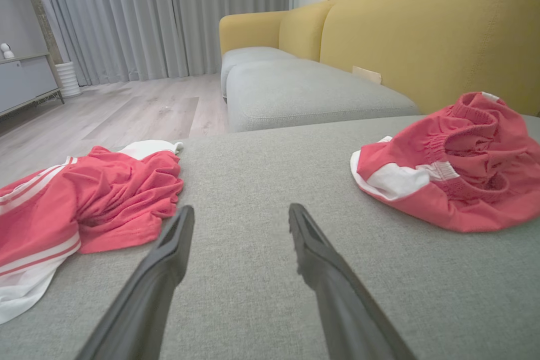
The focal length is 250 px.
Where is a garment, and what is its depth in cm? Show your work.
Location: (463, 173)
Edge pixels: (426, 116), (485, 231)
Apparent span = √((485 − 426)² + (231 − 116)²) = 129 px
Physical span ≈ 12.9 cm
Depth = focal length × physical span / apparent span = 250 × 12.9 / 129 = 25.0 cm
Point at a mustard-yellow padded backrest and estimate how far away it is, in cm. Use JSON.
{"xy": [447, 48], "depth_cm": 65.3}
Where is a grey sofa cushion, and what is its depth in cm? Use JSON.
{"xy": [285, 93], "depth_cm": 78.0}
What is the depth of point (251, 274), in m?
0.21
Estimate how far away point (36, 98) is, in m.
2.21
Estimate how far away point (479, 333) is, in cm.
16.9
